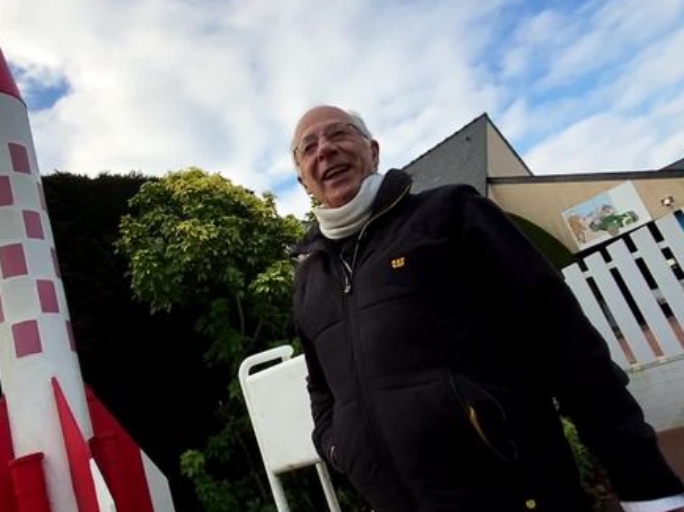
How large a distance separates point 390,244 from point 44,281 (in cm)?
179

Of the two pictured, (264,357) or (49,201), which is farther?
(49,201)

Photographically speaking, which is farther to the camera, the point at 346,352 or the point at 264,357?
the point at 264,357

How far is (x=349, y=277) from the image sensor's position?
4.82 ft

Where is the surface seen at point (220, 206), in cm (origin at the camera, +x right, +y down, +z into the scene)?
(-87, -35, 376)

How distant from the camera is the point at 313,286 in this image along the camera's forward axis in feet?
5.29

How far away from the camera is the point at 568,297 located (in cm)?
129

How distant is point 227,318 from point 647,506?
2.85 meters

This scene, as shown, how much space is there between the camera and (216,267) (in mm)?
3552

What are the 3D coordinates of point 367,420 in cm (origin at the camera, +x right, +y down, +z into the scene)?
(6, 42, 135)

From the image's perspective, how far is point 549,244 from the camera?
12.5 metres

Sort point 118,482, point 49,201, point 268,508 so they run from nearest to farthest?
point 118,482 < point 268,508 < point 49,201

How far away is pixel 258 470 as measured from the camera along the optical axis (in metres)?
3.42

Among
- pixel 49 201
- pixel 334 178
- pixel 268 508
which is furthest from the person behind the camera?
pixel 49 201

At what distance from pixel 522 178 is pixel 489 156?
0.87 m

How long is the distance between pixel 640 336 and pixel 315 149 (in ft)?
10.8

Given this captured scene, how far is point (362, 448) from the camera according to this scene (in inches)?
53.5

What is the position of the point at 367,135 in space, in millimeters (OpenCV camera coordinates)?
(82, -406, 1833)

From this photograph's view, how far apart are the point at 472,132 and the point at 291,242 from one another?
989cm

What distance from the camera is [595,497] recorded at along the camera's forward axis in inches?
147

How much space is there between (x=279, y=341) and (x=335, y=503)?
54.2 inches

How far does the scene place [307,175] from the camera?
1.75 metres

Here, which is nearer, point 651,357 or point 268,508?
point 268,508
